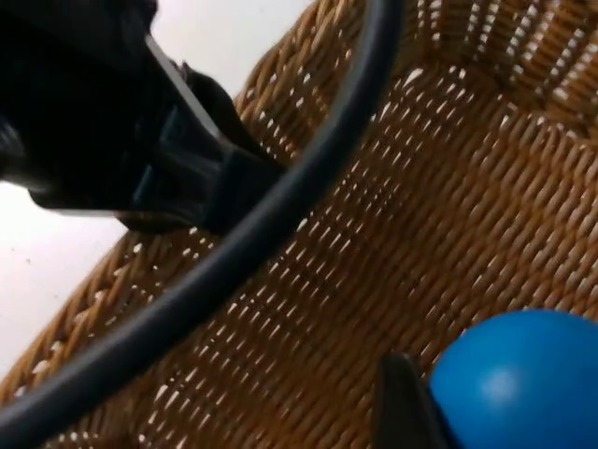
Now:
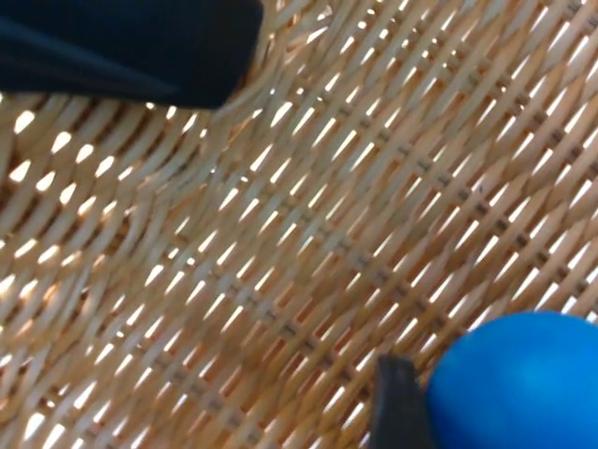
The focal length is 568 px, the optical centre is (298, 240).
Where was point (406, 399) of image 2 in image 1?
on the gripper
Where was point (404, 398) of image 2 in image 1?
on the gripper
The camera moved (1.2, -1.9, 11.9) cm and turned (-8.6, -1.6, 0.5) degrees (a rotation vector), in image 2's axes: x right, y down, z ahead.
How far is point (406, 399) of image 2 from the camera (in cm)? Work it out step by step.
Match in image 1: it moves with the camera, so can't triangulate
Estimated depth ≈ 9.7 cm
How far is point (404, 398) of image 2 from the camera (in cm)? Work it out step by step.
Match in image 1: it moves with the camera, so can't triangulate
Estimated depth ≈ 9.7 cm
